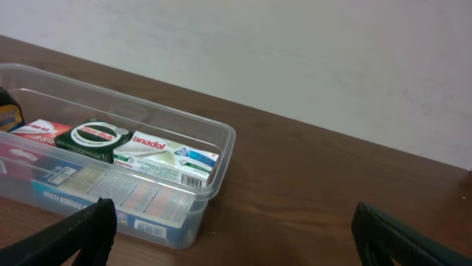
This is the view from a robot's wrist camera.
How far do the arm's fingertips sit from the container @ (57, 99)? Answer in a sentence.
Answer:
The Euclidean distance from the gripper fingertips to the container is 345 millimetres.
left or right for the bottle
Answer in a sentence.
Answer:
Horizontally, the bottle is offset from the gripper to the left.
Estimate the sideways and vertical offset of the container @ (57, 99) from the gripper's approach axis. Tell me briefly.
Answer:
Move 244 millimetres left and 24 millimetres down.
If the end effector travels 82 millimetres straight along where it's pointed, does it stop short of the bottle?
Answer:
Yes.
